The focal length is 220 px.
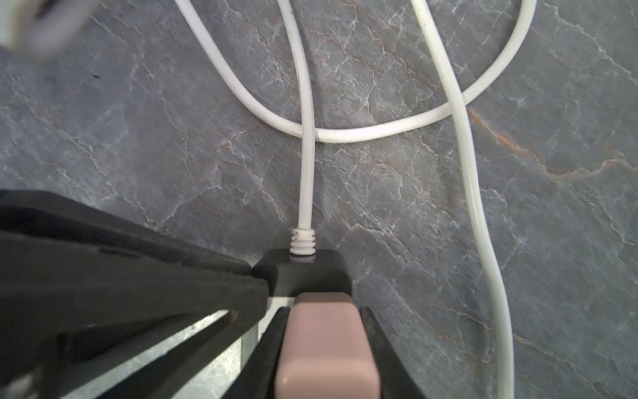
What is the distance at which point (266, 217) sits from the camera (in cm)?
13.2

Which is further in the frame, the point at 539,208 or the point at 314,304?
the point at 539,208

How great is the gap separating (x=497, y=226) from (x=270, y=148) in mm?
141

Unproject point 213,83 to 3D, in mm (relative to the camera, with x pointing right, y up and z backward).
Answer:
(-66, 62, -137)

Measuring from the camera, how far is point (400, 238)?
13.2 cm

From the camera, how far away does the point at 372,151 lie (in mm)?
135

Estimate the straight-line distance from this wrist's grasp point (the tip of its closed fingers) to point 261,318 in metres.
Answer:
0.03

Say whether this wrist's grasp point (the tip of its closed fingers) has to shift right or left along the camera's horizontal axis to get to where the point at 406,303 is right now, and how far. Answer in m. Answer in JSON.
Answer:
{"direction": "right", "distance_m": 0.050}

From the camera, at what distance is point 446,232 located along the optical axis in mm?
133

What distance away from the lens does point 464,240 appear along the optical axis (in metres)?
0.13

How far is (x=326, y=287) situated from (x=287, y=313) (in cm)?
1.9

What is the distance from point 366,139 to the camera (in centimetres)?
13.2

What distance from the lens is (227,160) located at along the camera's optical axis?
0.440 feet

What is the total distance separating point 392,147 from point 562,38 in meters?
0.13

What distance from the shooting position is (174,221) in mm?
131

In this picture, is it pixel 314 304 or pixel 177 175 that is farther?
pixel 177 175

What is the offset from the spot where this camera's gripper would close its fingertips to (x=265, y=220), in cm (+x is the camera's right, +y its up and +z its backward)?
(-3.2, 3.5, -3.7)

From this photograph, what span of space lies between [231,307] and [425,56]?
164 mm

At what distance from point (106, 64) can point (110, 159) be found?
5.6 cm

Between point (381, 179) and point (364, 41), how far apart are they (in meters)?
0.08

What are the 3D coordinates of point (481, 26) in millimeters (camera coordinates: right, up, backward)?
(101, 98, -141)

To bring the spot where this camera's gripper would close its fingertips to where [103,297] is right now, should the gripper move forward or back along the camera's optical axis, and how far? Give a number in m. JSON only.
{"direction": "back", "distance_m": 0.043}

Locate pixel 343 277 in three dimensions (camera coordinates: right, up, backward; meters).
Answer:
(0.009, -0.035, -0.100)

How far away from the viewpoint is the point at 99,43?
0.14 metres
